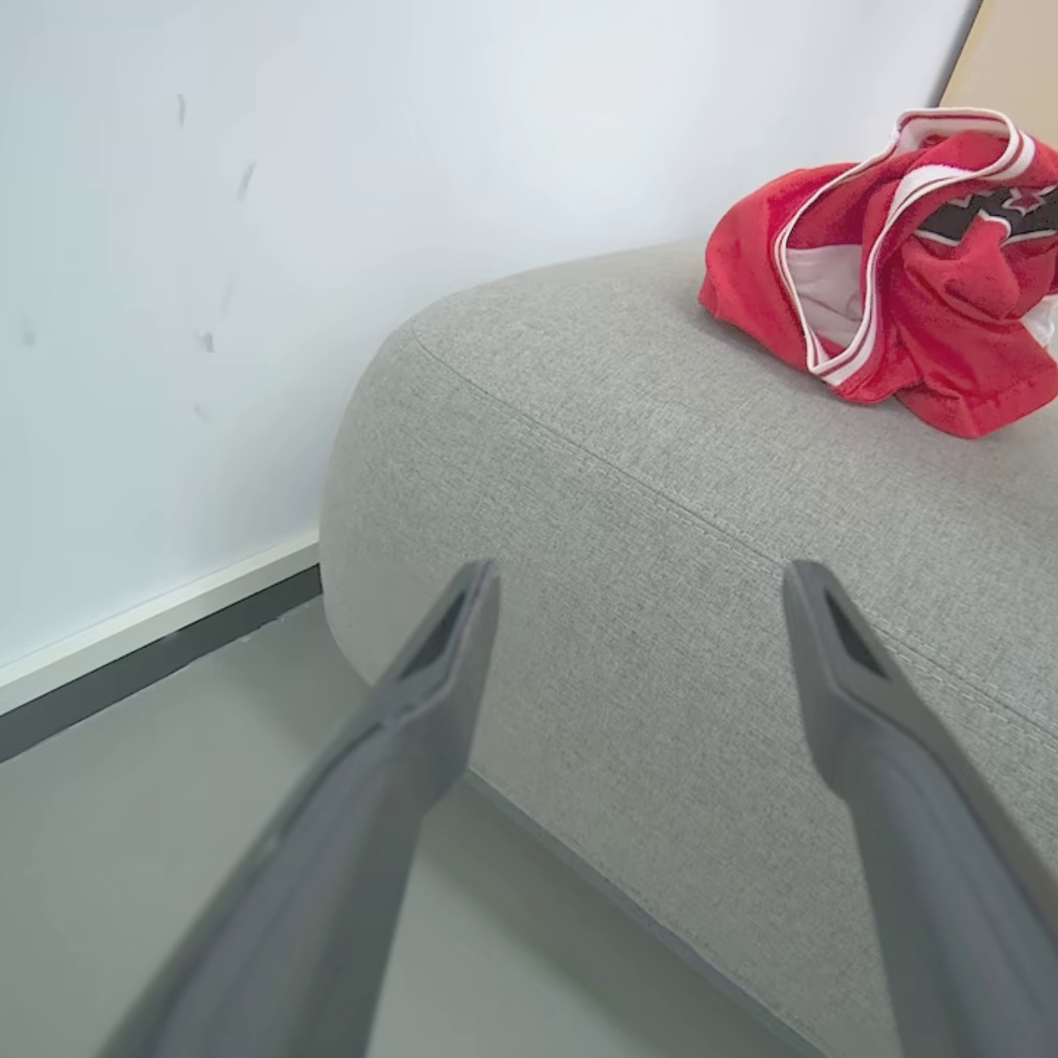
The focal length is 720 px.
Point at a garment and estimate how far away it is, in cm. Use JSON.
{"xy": [891, 306], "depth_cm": 35.7}
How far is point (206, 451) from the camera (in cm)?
46.2
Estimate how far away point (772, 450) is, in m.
0.33
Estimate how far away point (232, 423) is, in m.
0.47
